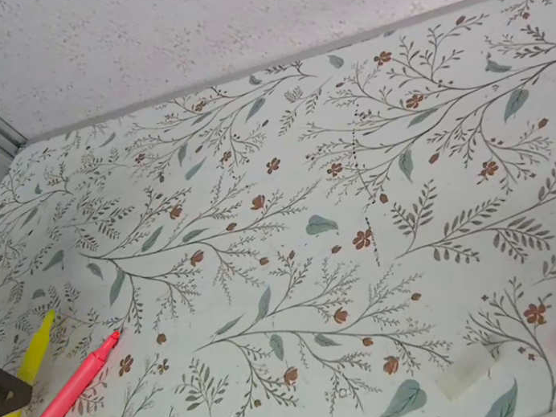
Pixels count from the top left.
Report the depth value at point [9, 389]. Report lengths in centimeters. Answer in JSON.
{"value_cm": 49.1}

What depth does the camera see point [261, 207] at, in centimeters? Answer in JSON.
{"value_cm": 50.3}

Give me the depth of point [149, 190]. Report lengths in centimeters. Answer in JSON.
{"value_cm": 61.8}

